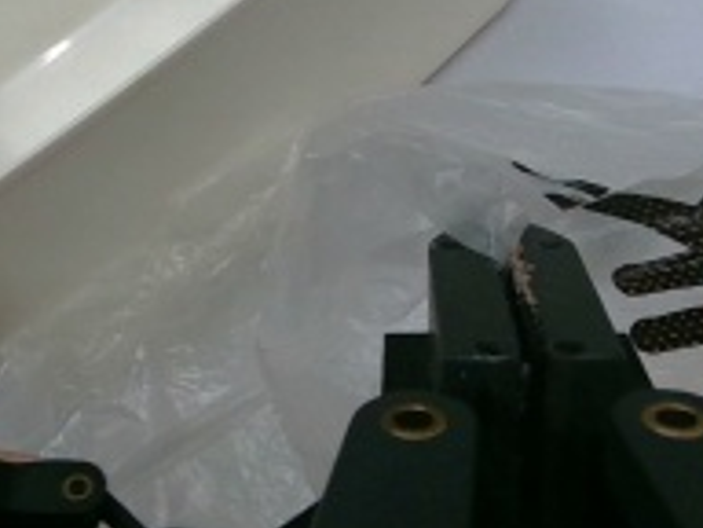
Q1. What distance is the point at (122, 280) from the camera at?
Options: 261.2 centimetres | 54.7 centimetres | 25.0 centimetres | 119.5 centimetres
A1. 25.0 centimetres

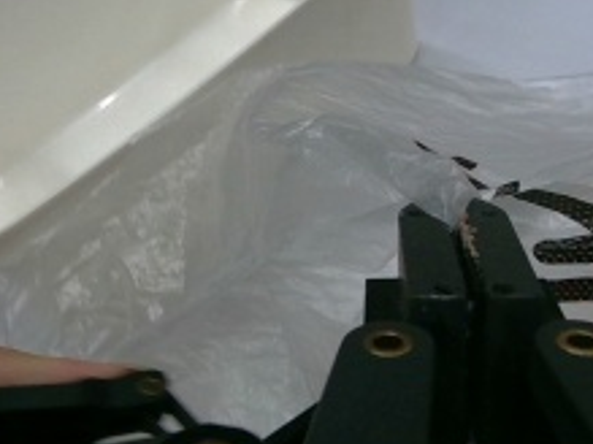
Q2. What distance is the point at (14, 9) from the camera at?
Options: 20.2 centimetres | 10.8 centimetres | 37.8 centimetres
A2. 37.8 centimetres

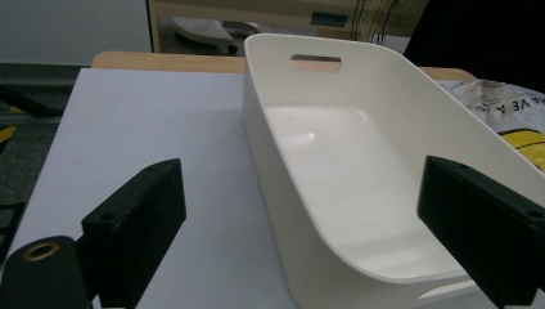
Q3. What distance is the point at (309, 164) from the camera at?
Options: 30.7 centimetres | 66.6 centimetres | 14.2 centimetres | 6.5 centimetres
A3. 30.7 centimetres

